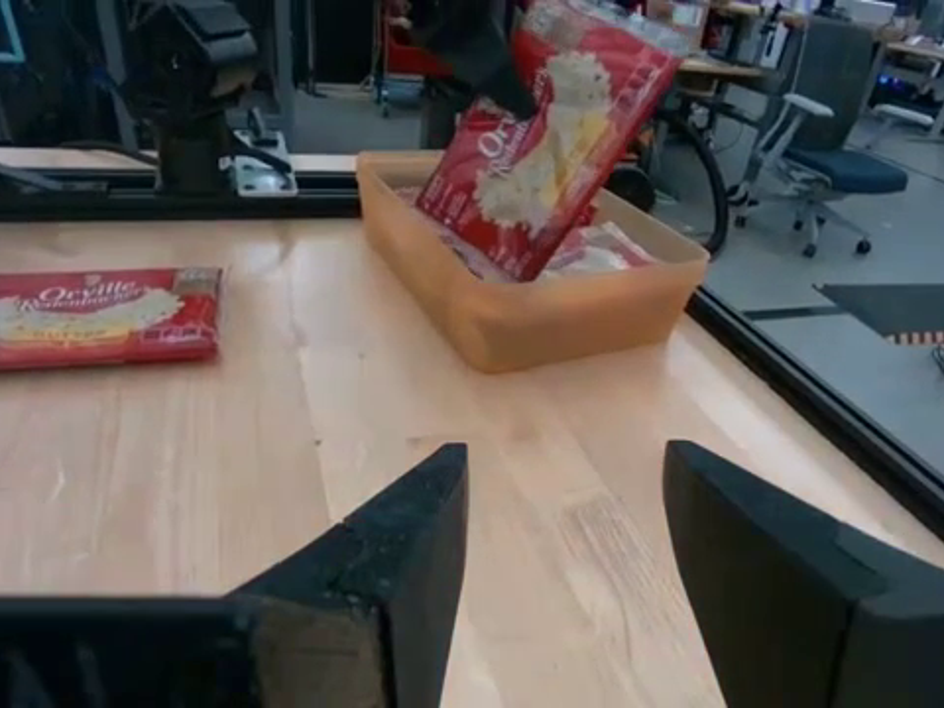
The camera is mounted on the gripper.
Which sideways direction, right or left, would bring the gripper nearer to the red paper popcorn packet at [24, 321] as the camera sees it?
left
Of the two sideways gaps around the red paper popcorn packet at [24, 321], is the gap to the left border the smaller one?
yes
